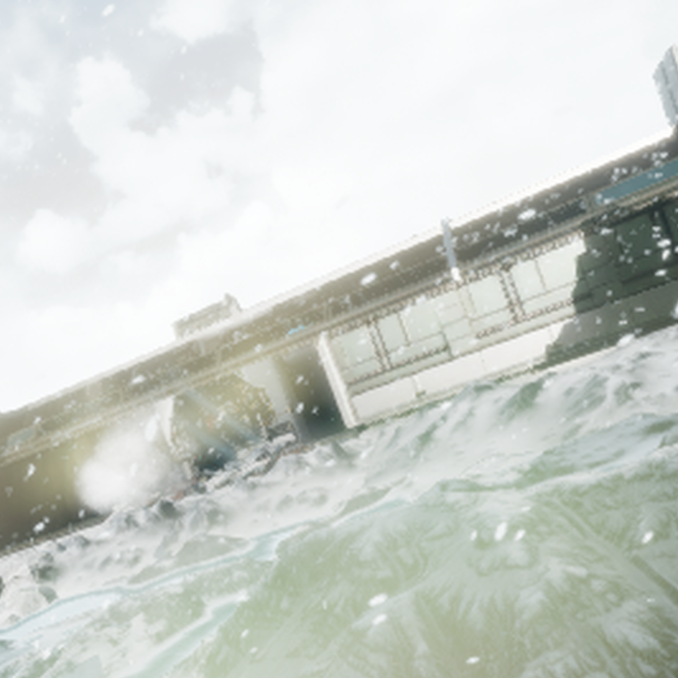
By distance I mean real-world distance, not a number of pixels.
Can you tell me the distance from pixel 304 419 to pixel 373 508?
7.07 m

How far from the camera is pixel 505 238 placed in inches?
1100

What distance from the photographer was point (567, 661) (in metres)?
5.57

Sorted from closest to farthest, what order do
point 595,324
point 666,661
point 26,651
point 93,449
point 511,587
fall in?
point 666,661
point 511,587
point 26,651
point 595,324
point 93,449

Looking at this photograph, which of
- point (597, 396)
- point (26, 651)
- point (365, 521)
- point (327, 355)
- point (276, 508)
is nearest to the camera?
point (365, 521)

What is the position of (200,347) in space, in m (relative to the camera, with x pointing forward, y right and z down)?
(26.77, -4.69, 0.42)

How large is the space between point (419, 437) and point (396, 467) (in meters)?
0.86

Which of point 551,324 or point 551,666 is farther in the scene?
point 551,324

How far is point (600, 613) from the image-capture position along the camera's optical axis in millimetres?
5916

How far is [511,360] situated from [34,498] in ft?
51.1

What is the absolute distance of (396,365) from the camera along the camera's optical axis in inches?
909

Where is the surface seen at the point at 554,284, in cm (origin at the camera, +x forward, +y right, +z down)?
(2220, 520, -114)

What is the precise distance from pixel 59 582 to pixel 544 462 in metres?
12.4

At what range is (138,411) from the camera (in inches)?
982

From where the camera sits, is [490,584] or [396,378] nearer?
[490,584]

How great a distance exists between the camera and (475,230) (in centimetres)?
2497

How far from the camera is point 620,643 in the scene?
222 inches

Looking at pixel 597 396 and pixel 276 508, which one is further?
pixel 276 508

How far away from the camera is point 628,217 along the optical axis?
2181cm

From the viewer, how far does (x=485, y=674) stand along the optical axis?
5.78m

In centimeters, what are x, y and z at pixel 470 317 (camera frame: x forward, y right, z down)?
(2264, 325, -36)

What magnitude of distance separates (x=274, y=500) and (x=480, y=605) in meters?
13.5

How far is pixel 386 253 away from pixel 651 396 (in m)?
11.4
